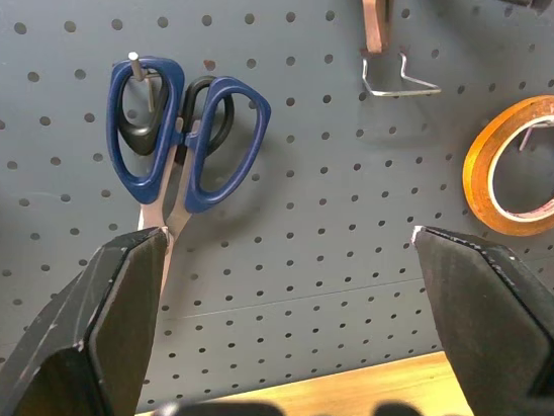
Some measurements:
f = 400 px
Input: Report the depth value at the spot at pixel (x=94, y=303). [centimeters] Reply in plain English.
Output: Its depth is about 6.7 cm.
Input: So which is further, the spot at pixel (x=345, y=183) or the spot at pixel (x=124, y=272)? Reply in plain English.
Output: It's the spot at pixel (x=345, y=183).
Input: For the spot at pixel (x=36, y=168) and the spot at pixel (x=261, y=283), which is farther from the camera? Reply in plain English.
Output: Farther: the spot at pixel (x=261, y=283)
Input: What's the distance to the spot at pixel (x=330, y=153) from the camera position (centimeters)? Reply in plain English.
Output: Roughly 26.8 cm from the viewpoint.
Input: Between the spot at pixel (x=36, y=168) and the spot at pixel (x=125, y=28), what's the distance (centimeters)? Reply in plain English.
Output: Estimated: 9.7 cm.
